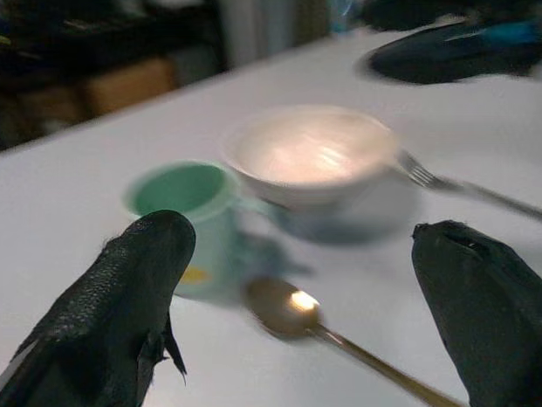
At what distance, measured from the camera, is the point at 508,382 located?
0.212 feet

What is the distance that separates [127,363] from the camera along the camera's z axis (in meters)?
0.065

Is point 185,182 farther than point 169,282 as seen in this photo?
Yes

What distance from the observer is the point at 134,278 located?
6.7cm

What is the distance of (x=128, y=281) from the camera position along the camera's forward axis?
0.065m

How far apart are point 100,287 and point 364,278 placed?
0.255 m

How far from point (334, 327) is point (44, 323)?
22.8cm

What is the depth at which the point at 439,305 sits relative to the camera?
3.49 inches

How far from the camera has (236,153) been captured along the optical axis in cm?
35.5

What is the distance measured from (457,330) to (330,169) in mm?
300

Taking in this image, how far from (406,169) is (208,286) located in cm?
25.6

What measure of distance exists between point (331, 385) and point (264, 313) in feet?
0.213

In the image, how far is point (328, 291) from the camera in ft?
0.930

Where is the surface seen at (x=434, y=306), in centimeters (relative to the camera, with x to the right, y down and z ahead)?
(4.2, 2.6, 9.2)

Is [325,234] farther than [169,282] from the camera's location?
Yes

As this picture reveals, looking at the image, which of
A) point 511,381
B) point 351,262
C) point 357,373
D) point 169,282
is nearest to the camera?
point 511,381

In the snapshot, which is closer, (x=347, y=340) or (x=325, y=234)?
(x=347, y=340)

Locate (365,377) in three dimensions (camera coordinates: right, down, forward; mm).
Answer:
(59, 110, 227)

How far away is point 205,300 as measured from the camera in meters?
0.286

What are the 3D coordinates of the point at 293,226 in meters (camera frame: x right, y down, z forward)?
(0.022, 0.023, 0.347)

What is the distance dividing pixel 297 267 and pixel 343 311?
5.6 cm

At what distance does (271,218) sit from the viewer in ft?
1.182

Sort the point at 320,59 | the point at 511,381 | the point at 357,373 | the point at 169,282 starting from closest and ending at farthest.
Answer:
the point at 511,381 < the point at 169,282 < the point at 357,373 < the point at 320,59
